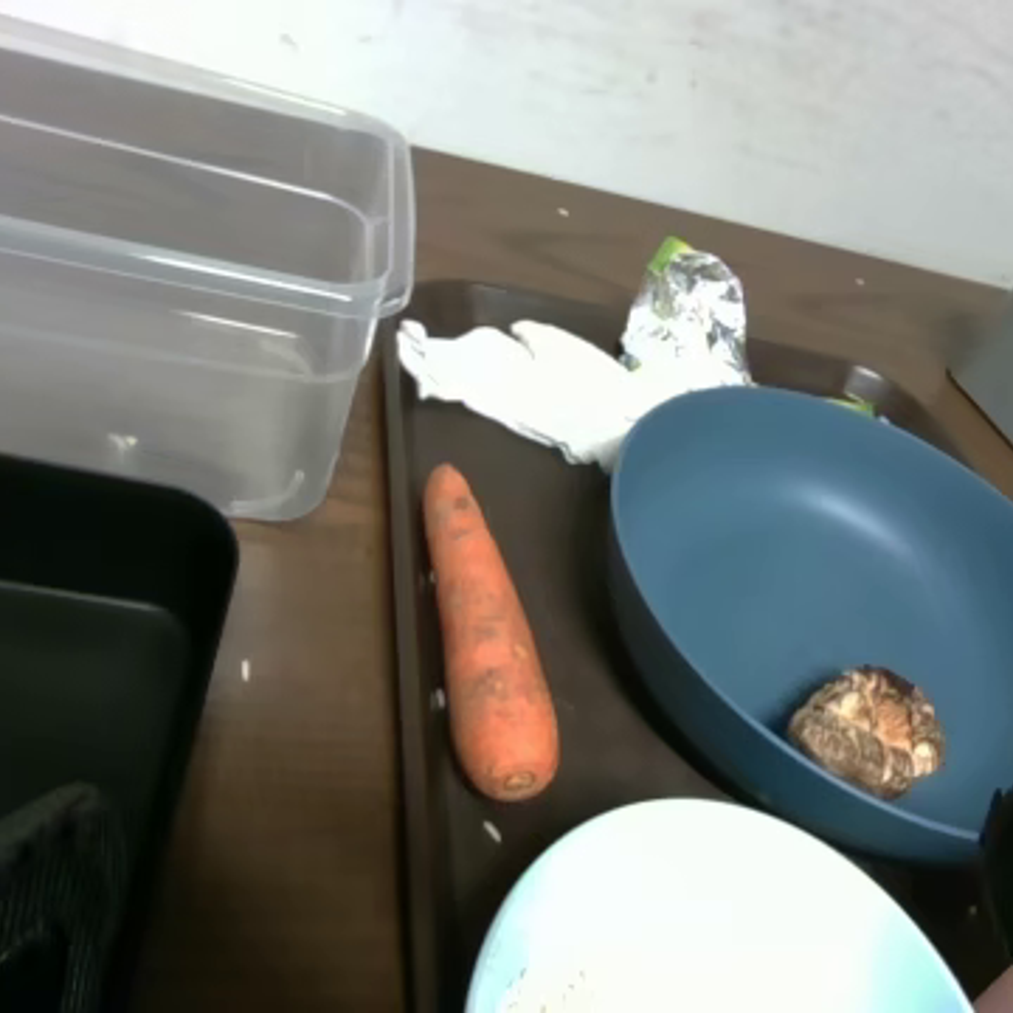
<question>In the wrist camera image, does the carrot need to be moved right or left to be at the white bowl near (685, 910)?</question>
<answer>right</answer>
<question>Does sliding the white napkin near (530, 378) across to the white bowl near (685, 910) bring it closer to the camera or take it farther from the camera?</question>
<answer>closer</answer>
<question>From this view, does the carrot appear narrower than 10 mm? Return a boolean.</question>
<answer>False</answer>
